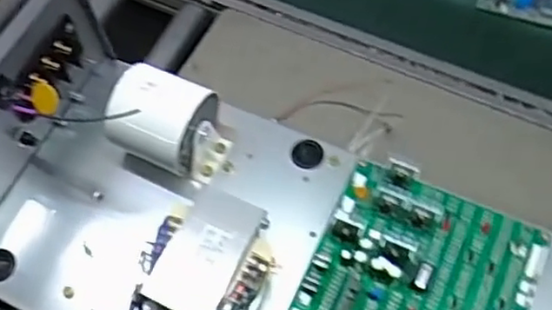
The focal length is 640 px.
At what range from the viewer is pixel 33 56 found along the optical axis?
51.9cm

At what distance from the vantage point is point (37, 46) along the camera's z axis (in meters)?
0.52

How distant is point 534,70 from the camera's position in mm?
955

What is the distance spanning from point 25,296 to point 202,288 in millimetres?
215

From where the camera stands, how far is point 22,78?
51.0cm

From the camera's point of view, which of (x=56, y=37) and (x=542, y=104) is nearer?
(x=56, y=37)

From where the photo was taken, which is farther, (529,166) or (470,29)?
(470,29)

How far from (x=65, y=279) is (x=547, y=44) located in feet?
2.41

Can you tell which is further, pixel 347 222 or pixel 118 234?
pixel 118 234

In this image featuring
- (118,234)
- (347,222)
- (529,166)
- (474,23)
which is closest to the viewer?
(347,222)

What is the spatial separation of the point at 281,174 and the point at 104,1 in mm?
581

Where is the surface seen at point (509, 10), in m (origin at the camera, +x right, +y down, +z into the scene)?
(0.326, -0.203, 0.969)

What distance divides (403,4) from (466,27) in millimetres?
96

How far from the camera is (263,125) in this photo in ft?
1.96

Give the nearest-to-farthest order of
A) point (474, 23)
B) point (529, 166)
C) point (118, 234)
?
point (118, 234) → point (529, 166) → point (474, 23)

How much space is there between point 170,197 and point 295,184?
0.368 ft

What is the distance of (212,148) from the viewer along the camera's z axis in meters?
0.58

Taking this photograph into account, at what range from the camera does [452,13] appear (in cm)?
98.7

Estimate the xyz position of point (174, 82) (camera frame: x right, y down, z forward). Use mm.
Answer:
(-86, -60, 531)

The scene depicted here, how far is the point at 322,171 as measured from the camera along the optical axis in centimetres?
57.9

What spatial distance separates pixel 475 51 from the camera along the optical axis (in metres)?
0.98

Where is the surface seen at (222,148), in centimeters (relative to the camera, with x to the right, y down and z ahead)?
(-5.1, -0.6, 58.7)

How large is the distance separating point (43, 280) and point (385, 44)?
24.06 inches
